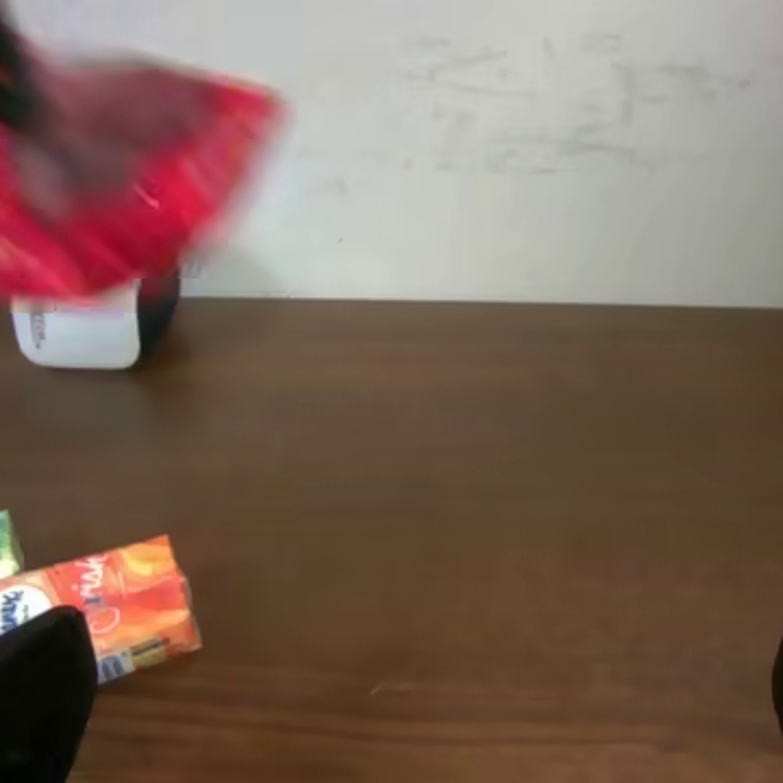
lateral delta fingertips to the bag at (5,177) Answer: left: 12.6 centimetres
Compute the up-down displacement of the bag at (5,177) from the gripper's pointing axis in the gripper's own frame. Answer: up: 4.2 centimetres
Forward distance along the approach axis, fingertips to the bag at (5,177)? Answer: about 14.0 centimetres
